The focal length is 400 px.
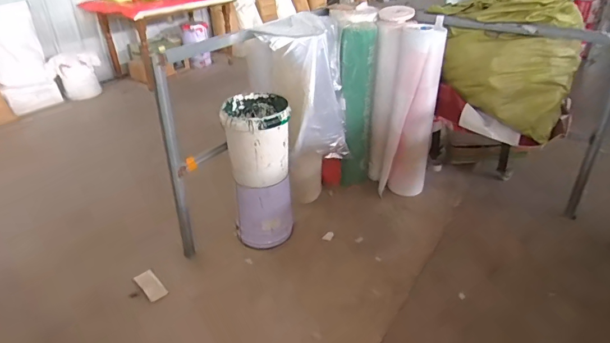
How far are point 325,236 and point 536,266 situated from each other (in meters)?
0.924

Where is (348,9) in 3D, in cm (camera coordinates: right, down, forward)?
(23.1, -85.4, 206.1)

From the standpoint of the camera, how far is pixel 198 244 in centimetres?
195.7

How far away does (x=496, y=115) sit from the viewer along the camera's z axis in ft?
6.304

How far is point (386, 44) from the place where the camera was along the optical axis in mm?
1901

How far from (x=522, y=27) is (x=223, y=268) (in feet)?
5.679

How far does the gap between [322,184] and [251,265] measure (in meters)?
0.609

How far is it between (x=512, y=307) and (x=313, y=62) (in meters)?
1.262

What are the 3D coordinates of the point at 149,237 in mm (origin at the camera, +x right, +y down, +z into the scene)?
(-732, 308, 1945)

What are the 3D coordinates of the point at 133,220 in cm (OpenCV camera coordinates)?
(-82.0, 23.3, 197.5)

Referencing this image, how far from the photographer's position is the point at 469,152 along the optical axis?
2244 millimetres

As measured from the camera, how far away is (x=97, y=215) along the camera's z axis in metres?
1.978

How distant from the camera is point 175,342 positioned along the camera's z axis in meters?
1.779

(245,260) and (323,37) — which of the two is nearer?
(323,37)

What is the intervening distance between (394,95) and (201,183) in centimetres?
102.2

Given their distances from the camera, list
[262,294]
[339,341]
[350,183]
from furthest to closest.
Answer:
[350,183] → [262,294] → [339,341]

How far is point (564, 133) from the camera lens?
1768 millimetres

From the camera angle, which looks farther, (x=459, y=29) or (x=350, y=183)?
(x=350, y=183)

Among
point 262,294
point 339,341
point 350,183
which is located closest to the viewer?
point 339,341

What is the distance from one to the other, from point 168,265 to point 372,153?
3.928 feet

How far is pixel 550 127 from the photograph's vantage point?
1.772 m

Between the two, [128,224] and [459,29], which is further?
[128,224]

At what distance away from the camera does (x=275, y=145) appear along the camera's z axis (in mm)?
1722
